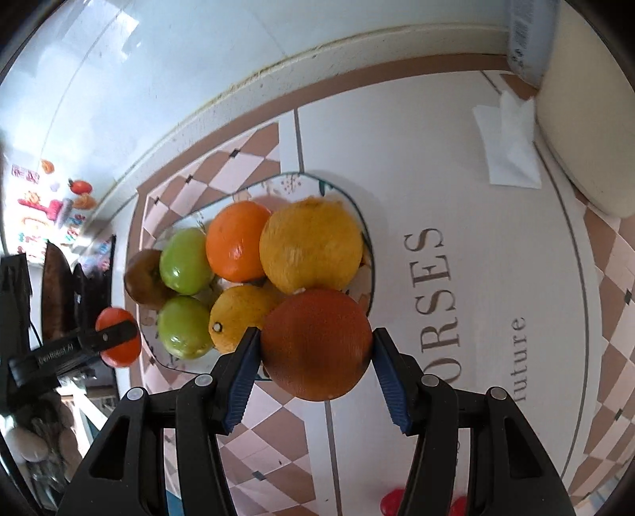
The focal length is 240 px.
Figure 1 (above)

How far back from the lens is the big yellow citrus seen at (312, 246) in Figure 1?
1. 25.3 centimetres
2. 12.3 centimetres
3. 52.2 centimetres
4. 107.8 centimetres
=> 2.
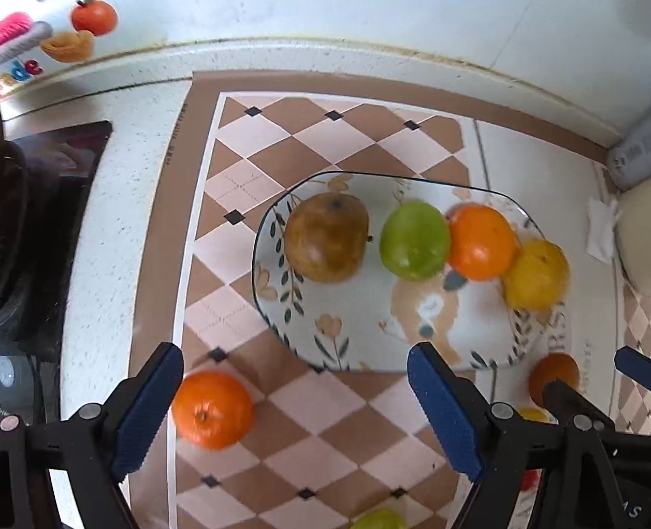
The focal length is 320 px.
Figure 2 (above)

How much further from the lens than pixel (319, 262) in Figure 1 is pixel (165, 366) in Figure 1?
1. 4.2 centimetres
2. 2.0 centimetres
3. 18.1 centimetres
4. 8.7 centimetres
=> 4.
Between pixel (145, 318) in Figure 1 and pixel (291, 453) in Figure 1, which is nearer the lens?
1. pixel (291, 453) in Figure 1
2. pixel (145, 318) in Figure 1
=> 1.
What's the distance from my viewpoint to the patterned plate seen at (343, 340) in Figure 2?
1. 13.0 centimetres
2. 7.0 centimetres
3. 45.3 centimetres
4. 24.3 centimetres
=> 4.
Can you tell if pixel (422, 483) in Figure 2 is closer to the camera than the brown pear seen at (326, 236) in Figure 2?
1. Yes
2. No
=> 2.
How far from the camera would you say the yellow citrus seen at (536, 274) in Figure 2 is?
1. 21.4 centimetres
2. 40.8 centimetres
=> 1.
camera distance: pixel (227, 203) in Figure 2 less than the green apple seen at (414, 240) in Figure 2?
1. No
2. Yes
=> 1.
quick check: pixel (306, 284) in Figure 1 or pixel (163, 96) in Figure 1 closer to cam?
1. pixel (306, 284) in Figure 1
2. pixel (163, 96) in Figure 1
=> 1.
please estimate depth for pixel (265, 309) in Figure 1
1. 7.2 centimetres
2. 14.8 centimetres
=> 2.
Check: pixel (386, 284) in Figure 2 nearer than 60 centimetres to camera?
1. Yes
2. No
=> 1.
